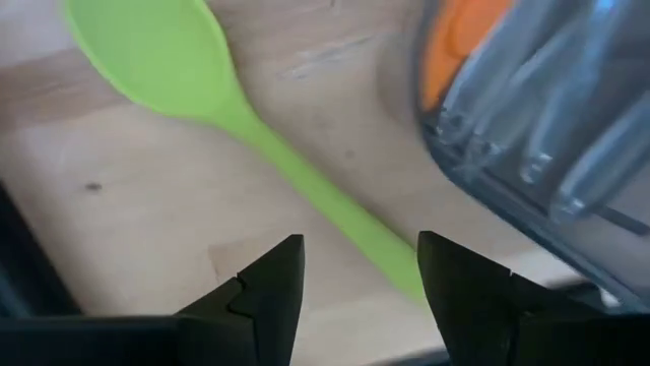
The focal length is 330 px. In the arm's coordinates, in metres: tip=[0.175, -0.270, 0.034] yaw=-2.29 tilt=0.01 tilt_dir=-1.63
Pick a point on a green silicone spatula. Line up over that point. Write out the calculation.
Green silicone spatula: pixel (152, 41)
Going straight down, the gripper lands at: (350, 196)
Error right in the picture ≈ -0.077 m
Error up in the picture ≈ 0.065 m
Picture right, in the arm's axes = (cos(yaw), sin(yaw)) = (cos(-2.29), sin(-2.29)) = (-0.659, -0.752)
Picture up, in the arm's axes = (-sin(yaw), cos(yaw)) = (0.752, -0.659)
Move = error right * picture right + error up * picture up = -0.077 * (-0.659, -0.752) + 0.065 * (0.752, -0.659) = (0.100, 0.015) m
Goal = tip + move = (0.175, -0.270) + (0.100, 0.015) = (0.275, -0.255) m
Distance to move = sqrt(0.100^2 + 0.015^2) = 0.101 m
Lined up before the move (within 0.02 m)? 0.101 >= 0.02, so no
